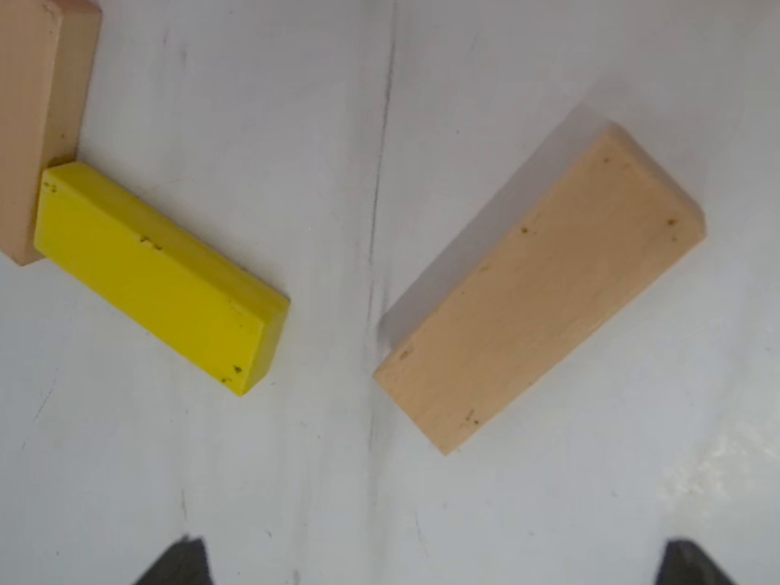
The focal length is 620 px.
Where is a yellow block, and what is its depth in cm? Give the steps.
Pixel: (158, 273)
Edges: (40, 186), (273, 354)
Apparent span = √((273 − 40)² + (354 − 186)²) = 287 px
Actual span ≈ 9.3 cm
Distance = focal length × actual span ÷ apparent span = 620 × 9.3 ÷ 287 = 20.1 cm
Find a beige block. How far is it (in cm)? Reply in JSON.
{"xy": [541, 286], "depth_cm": 14.9}
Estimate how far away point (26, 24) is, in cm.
18.9
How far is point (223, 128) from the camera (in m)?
0.189
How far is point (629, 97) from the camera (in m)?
0.144
